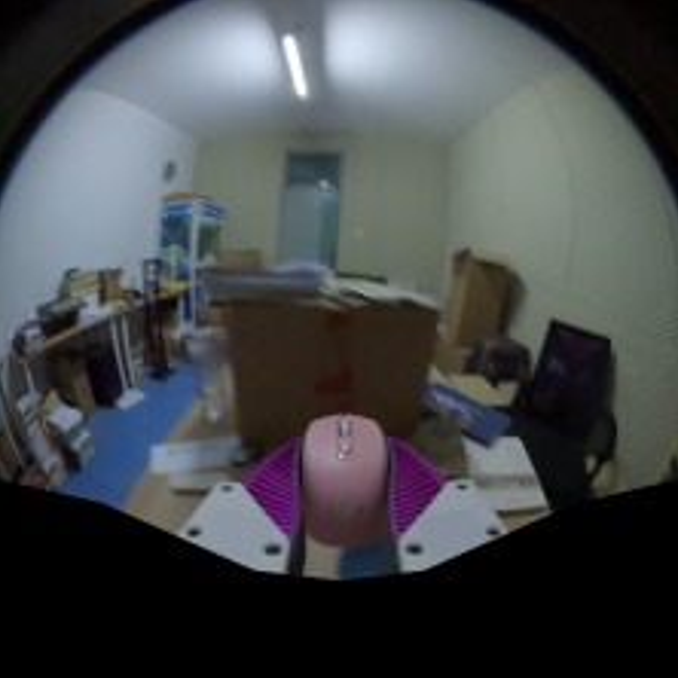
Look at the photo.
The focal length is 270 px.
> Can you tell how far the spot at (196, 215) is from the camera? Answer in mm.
2683 mm
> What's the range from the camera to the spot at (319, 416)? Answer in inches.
20.9 in
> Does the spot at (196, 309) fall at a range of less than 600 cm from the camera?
yep
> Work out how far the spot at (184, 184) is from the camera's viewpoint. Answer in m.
3.034 m
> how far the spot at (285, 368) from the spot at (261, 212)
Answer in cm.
359.6 cm
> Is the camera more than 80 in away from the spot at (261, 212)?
yep
